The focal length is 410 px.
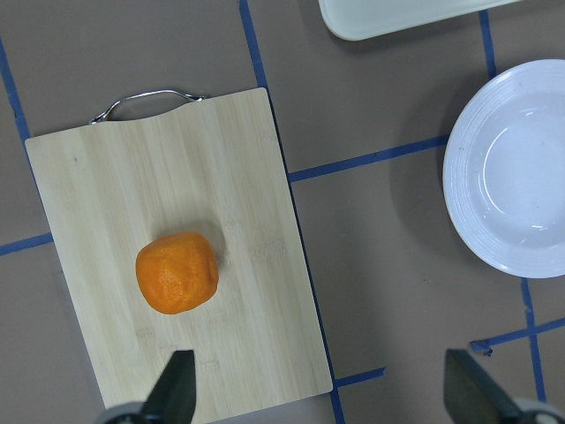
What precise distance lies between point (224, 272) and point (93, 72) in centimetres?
23.9

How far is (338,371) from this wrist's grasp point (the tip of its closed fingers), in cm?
32.5

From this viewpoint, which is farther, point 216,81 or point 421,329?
point 421,329

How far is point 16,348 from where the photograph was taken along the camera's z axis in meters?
0.43

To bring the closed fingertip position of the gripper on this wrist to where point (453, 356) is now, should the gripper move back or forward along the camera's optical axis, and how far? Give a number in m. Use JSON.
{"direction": "back", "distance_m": 0.021}

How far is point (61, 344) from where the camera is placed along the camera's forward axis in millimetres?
435

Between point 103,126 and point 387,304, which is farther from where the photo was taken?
point 387,304

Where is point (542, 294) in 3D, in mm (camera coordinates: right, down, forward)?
(294, 92, 467)

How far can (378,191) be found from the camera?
0.44 m

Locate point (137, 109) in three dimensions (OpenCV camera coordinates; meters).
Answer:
(-0.148, -0.105, 0.411)

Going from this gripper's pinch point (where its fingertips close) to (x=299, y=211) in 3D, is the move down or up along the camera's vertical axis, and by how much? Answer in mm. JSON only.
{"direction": "up", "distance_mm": 60}

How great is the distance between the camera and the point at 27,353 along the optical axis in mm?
434

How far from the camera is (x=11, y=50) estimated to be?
0.40 metres

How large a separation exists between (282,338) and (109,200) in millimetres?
230

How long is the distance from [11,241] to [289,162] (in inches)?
11.66

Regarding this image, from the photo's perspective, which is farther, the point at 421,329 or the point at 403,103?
the point at 421,329

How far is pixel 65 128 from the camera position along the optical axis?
409 millimetres

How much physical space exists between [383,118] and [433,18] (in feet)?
0.36

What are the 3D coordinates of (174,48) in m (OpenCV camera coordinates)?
(-0.110, -0.165, 0.407)

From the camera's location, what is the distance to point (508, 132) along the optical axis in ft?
1.41

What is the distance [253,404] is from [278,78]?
34.8 cm

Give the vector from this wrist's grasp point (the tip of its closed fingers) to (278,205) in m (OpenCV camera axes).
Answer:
(-0.019, -0.066, 0.265)

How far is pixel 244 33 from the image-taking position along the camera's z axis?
1.346 feet

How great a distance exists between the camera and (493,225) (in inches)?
16.93

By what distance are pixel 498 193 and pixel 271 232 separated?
0.811ft
